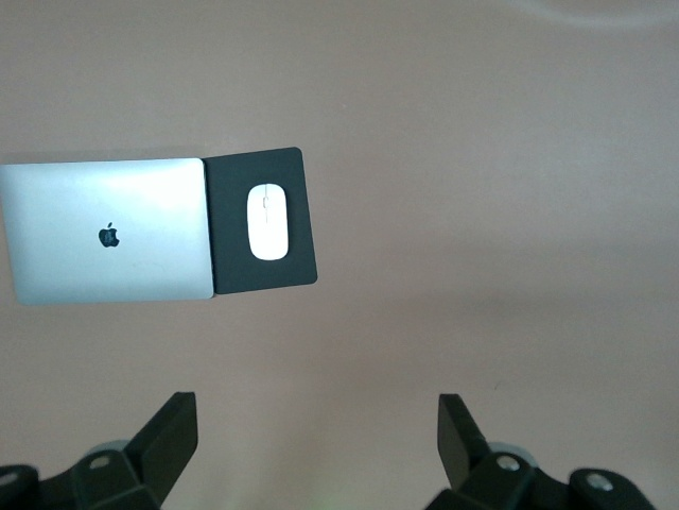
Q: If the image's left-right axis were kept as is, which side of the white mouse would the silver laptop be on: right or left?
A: left
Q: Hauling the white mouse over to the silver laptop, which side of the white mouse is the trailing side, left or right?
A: right
